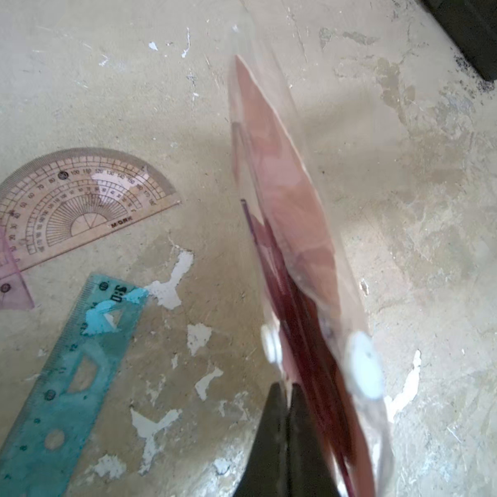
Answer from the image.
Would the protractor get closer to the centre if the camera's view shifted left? yes
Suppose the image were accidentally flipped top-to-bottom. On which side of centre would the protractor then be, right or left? left
